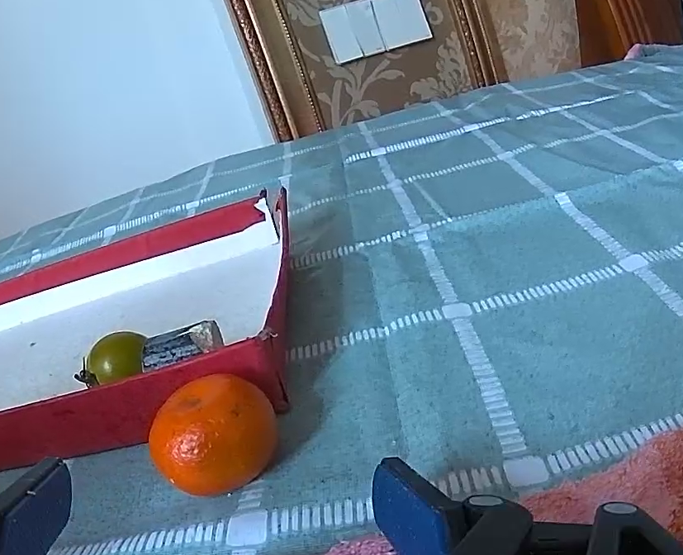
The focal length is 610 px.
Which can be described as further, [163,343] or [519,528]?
[163,343]

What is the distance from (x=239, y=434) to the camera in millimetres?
195

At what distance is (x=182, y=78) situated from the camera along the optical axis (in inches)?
37.24

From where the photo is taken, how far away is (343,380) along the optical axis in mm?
251

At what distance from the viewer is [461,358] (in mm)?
242

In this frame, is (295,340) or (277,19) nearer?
(295,340)

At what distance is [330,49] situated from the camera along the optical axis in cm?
92.2

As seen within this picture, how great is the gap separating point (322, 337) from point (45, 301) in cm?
23.2

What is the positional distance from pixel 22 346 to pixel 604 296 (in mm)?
346

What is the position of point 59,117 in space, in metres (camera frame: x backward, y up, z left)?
(-0.899, 0.266, 0.442)

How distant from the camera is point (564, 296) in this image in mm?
265

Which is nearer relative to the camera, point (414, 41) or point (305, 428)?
point (305, 428)

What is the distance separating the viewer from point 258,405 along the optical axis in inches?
8.06

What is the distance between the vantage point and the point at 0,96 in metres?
0.856

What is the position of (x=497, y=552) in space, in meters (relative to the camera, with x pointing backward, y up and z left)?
(-0.077, -0.037, -0.023)

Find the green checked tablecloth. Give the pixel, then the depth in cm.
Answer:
(519, 300), 27.3 cm

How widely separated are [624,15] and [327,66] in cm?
56.3

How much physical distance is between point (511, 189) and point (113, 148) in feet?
2.430
